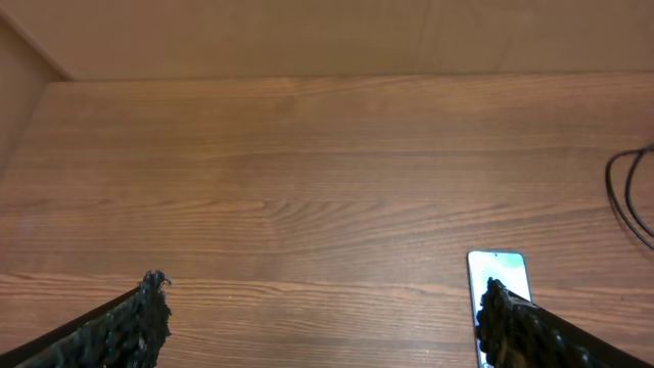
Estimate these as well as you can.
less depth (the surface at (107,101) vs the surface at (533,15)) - The surface at (533,15).
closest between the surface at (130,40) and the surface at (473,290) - The surface at (473,290).
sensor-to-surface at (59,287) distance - 49 centimetres.
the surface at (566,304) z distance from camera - 44 centimetres.
